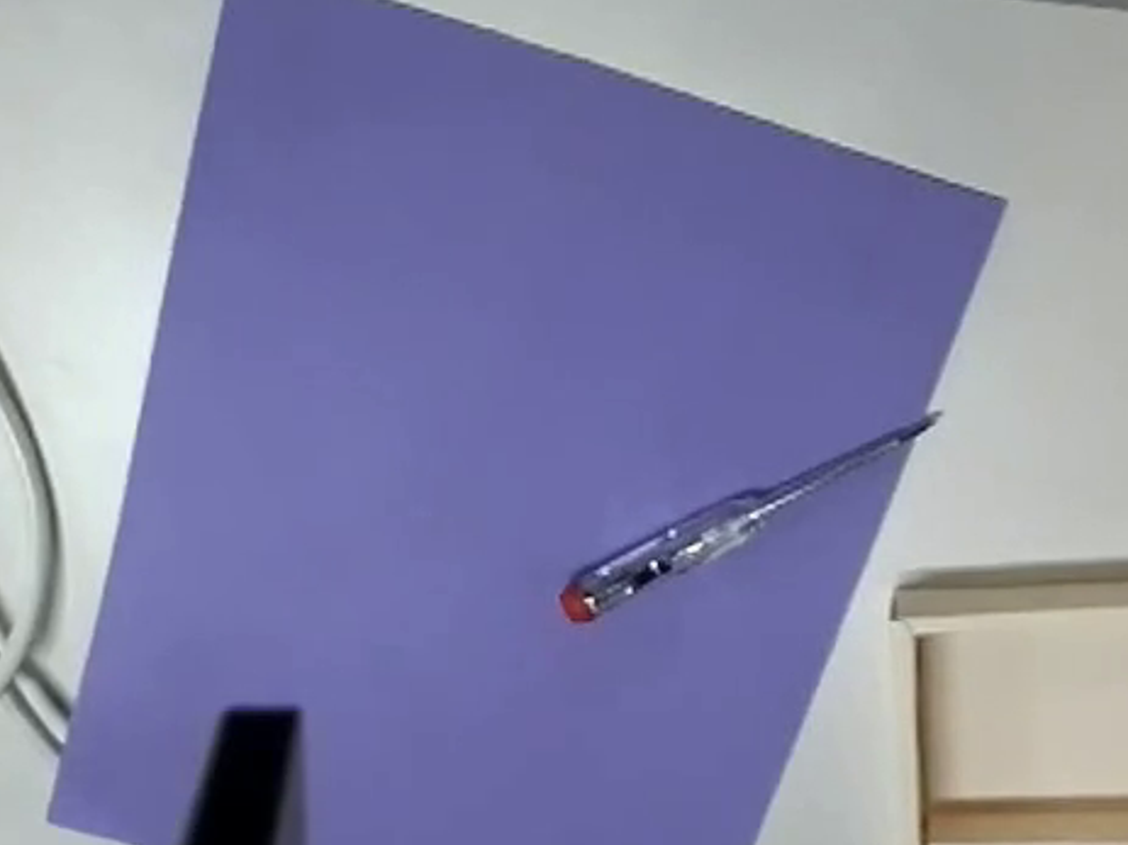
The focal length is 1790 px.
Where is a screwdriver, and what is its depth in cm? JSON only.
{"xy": [697, 541], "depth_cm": 61.6}
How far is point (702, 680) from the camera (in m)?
0.639
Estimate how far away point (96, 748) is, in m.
0.702
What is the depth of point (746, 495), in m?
0.610
